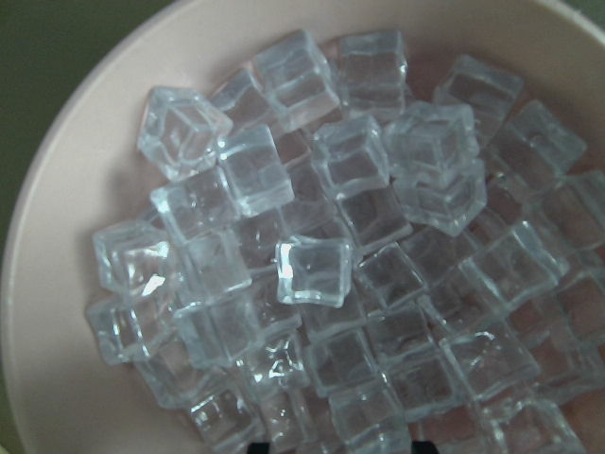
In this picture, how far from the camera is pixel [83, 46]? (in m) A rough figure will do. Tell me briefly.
About 0.22 m.
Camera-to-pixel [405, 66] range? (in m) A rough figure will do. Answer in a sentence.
I'd estimate 0.15 m.
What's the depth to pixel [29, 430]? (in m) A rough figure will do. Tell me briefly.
0.12 m.
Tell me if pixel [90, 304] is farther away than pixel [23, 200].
Yes
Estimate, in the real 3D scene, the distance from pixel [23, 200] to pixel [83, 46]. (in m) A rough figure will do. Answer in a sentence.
It comes to 0.14 m.
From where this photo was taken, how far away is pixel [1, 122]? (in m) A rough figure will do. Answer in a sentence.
The camera is 0.23 m from pixel [1, 122].
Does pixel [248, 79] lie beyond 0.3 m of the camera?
No
